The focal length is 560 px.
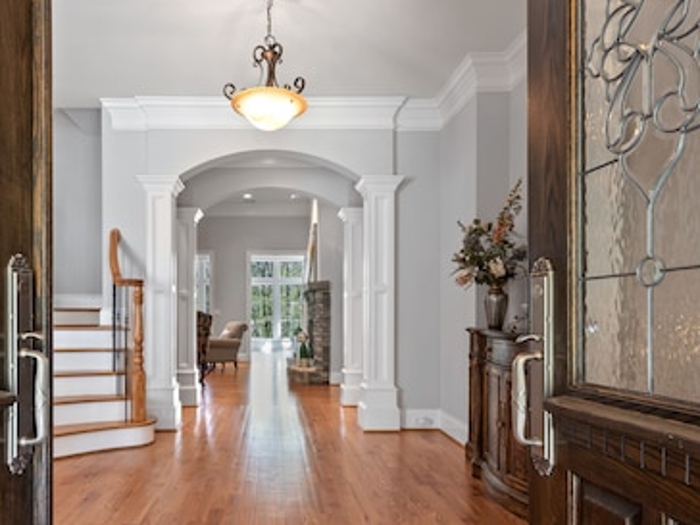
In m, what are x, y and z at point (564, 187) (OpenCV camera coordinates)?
(0.40, -0.14, 1.16)

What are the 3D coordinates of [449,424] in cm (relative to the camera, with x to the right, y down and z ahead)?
(80, 135, 474)

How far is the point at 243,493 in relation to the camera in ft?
10.0

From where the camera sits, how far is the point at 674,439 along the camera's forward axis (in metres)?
0.82

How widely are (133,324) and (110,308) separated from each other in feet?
2.39

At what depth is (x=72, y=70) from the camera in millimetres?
4343

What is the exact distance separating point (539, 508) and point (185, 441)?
11.9 ft

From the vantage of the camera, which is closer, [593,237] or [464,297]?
[593,237]

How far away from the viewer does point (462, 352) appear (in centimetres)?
462

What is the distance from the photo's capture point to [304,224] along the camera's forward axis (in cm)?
1325

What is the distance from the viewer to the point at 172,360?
188 inches

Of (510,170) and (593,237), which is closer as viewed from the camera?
(593,237)

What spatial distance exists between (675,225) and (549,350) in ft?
1.02

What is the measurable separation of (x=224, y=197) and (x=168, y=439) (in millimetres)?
3126

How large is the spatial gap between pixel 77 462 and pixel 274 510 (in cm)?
165

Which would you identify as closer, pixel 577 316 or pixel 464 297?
pixel 577 316

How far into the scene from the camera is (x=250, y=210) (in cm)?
1220

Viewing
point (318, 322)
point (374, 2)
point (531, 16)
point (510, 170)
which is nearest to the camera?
point (531, 16)

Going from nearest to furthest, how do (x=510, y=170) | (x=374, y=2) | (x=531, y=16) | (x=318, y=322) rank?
(x=531, y=16) → (x=374, y=2) → (x=510, y=170) → (x=318, y=322)

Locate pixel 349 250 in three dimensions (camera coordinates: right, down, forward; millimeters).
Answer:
(-48, -119, 6800)

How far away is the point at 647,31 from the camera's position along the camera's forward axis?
1.03 metres

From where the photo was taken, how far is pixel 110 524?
8.24 ft

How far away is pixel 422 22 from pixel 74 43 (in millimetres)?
2401
